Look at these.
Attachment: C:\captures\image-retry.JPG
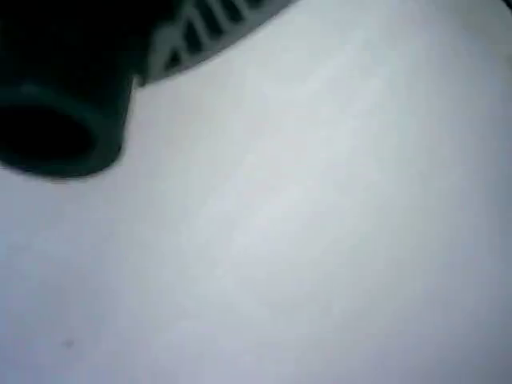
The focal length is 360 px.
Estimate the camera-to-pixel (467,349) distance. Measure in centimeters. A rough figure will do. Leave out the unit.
23
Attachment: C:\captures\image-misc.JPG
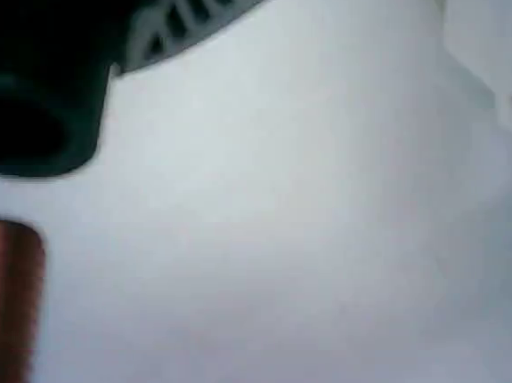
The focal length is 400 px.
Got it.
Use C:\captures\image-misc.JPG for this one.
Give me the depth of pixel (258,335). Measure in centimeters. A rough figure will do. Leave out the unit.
25
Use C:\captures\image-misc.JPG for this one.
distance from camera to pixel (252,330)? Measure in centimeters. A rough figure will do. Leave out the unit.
25
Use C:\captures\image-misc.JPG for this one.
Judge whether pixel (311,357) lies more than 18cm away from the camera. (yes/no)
yes
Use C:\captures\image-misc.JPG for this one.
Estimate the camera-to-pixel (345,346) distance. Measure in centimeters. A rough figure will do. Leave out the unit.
25
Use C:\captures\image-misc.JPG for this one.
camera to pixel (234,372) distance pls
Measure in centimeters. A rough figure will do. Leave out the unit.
24
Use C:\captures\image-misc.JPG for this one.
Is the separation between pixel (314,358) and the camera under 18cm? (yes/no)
no
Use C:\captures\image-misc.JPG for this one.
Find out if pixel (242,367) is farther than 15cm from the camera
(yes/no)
yes
